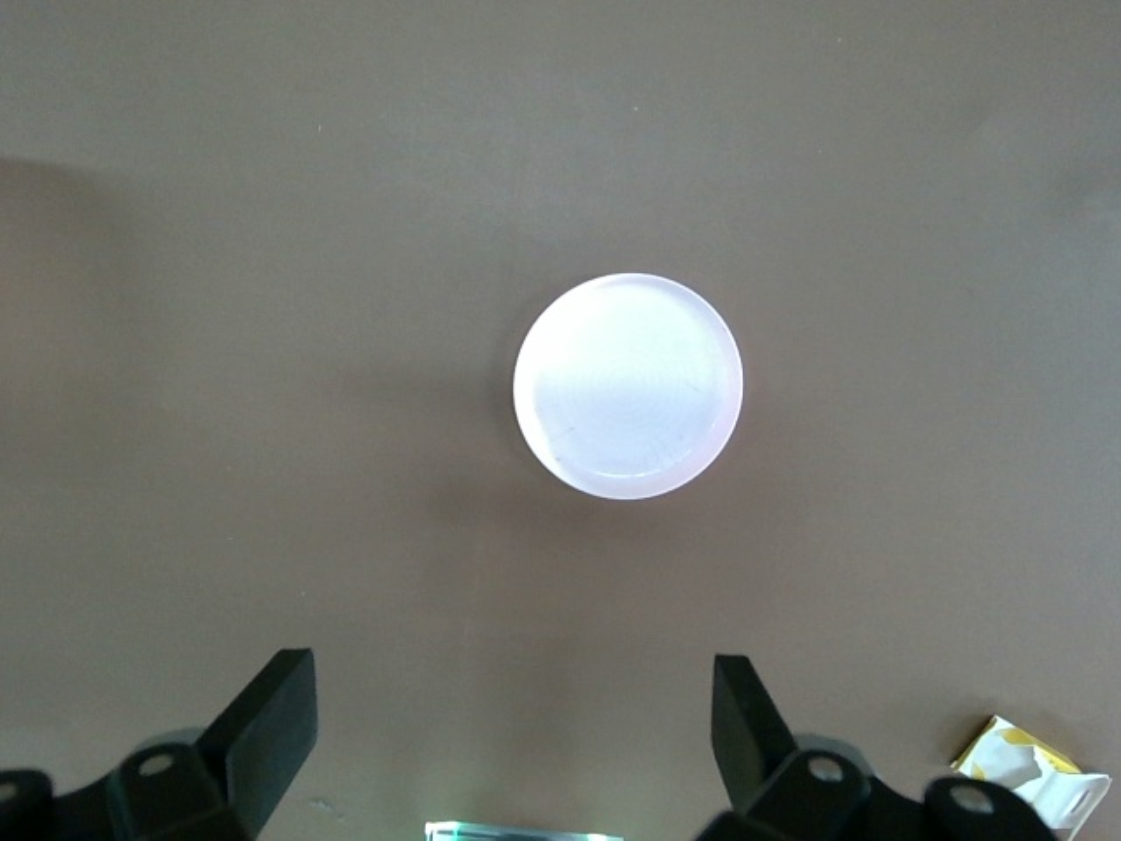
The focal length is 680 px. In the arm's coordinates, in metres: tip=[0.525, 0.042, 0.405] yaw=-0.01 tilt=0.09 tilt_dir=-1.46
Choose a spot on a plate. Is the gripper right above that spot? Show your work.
Plate: pixel (627, 372)
Spot straight below the gripper: (541, 397)
Error right in the image: about 0.071 m
Error up in the image: about 0.019 m
Image right, in the arm's axes = (cos(yaw), sin(yaw)) = (cos(-0.01), sin(-0.01)) = (1.000, -0.010)
Image up, in the arm's axes = (-sin(yaw), cos(yaw)) = (0.010, 1.000)
Move = error right * image right + error up * image up = 0.071 * (1.000, -0.010) + 0.019 * (0.010, 1.000) = (0.071, 0.018) m
Goal = tip + move = (0.525, 0.042) + (0.071, 0.018) = (0.596, 0.060) m
Distance to move = sqrt(0.071^2 + 0.018^2) = 0.073 m
Lined up (within 0.02 m)? 0.073 >= 0.02, so no
